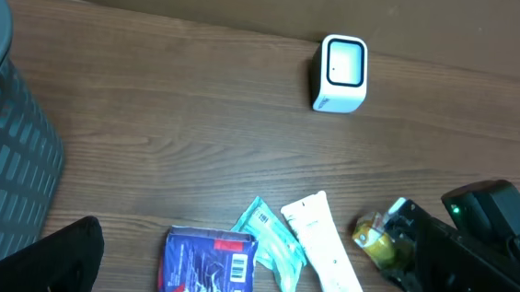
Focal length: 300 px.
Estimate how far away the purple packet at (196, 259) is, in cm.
38.2
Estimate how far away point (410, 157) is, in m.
0.579
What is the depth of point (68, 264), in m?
0.078
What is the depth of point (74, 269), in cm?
8.1
